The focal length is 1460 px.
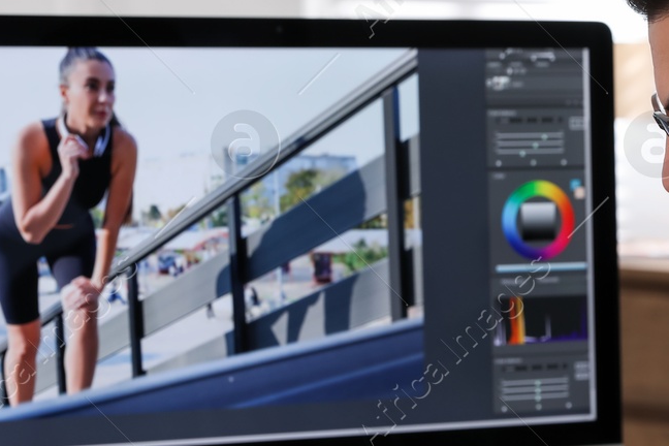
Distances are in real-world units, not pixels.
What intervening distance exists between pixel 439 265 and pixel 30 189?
0.42m

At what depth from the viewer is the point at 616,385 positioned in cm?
156

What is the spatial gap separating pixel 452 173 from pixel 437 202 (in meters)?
0.03

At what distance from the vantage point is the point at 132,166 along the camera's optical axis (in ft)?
4.70

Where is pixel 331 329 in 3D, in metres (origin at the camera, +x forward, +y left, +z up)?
(1.48, 0.00, -0.11)

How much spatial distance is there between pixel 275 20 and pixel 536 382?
0.46m

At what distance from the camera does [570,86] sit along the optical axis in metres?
1.56

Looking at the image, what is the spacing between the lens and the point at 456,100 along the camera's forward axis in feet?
5.01

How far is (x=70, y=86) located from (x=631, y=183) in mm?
2333

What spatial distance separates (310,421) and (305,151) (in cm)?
27

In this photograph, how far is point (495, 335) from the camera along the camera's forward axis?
1.52 metres

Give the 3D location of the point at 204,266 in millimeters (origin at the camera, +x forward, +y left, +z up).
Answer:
(1450, 127, -44)

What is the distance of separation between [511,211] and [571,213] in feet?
0.22

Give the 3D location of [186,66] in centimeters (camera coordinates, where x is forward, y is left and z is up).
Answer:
(146, 14, 15)

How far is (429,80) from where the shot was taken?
152 centimetres

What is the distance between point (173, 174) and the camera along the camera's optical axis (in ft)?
4.73

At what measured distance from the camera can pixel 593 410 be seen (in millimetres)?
1551

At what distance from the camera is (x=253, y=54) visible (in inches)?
58.2
